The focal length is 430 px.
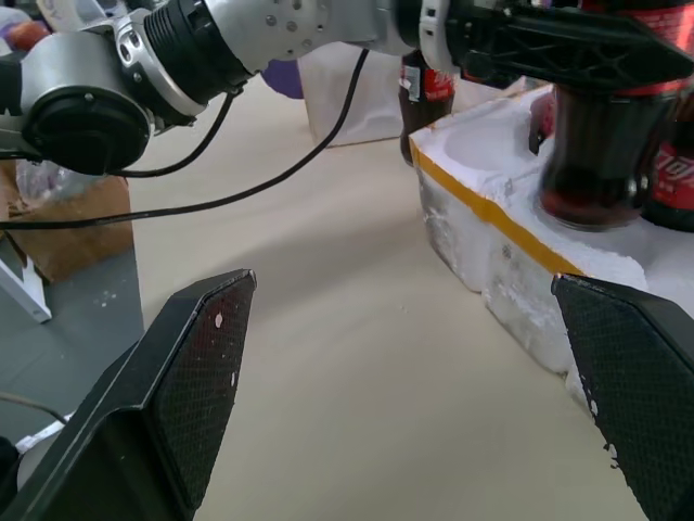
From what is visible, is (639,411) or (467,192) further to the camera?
(467,192)

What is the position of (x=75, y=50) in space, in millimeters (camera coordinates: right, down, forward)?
(-151, -119, 238)

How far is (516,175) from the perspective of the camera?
10.44 inches

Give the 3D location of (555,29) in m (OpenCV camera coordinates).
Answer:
(0.087, -0.094, 0.173)

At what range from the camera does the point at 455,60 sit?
22.6 cm

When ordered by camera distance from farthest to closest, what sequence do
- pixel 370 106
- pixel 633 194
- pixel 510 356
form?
pixel 370 106
pixel 510 356
pixel 633 194

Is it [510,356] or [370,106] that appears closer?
[510,356]

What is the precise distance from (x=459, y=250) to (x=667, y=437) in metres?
0.25

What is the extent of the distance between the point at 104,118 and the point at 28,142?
0.169ft

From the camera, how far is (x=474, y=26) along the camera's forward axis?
0.651 ft

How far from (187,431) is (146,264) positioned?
399 mm

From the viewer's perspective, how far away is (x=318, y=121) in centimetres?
48.0

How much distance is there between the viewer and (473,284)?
314mm

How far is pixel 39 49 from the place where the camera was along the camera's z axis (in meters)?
0.24

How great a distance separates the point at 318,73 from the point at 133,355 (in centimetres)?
44.4

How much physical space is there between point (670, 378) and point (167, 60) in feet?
0.88

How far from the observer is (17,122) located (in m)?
0.24

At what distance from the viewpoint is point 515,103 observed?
1.088 feet

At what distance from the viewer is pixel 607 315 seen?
81 millimetres

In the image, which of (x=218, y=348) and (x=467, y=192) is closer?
(x=218, y=348)

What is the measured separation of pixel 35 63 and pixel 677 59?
31.0 cm

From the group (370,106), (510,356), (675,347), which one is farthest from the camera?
(370,106)

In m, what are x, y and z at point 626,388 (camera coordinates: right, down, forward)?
(0.050, 0.023, 0.074)
